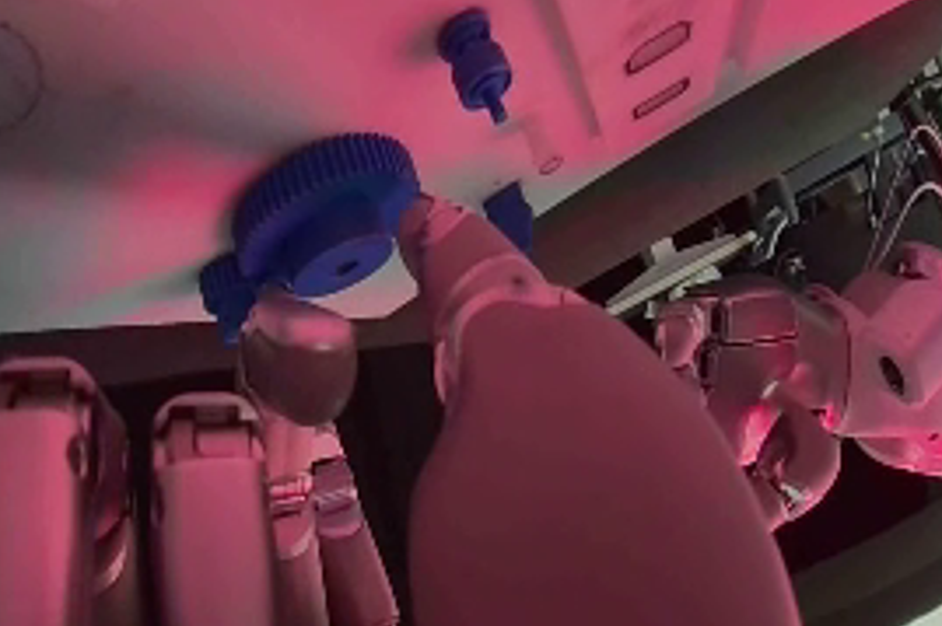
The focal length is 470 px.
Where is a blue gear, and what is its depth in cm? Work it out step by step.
Location: (323, 218)
Endpoints: (241, 273), (410, 161)
Size in pixels = sqrt((410 - 241)^2 + (273 - 161)^2) = 203 px
Actual size ≈ 5.7 cm
Distance from the camera = focal length * actual size / size in pixels = 470 * 5.7 / 203 = 13.2 cm
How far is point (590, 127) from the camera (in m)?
0.173
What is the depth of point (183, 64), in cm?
7.6
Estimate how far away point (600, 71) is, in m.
0.124
